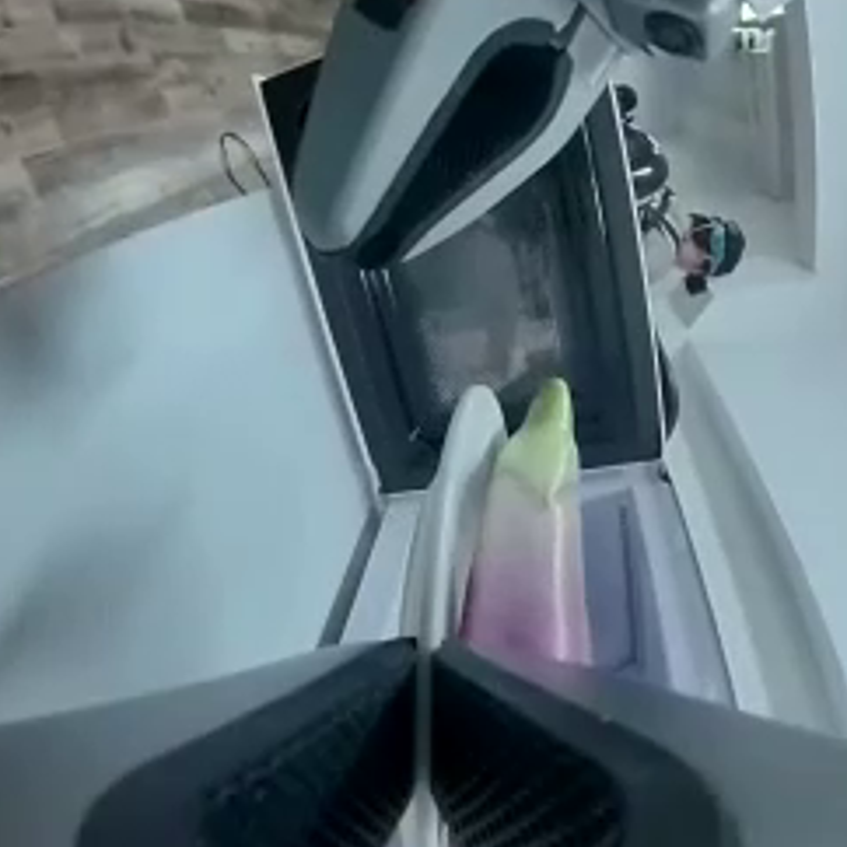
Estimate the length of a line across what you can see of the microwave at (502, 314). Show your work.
Real size ~ 24.1 cm
Edges: (340, 364), (641, 272)
Apparent size = sqrt((641 - 340)**2 + (364 - 272)**2) = 315 px
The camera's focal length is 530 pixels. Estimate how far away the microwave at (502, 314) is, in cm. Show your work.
Distance = focal length * real size / apparent size = 530 * 24.1 / 315 = 40.5 cm
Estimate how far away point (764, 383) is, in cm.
201.8
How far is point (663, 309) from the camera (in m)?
2.750
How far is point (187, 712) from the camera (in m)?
0.070
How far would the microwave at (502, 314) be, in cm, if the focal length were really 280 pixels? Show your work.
Distance = focal length * real size / apparent size = 280 * 24.1 / 315 = 21.4 cm
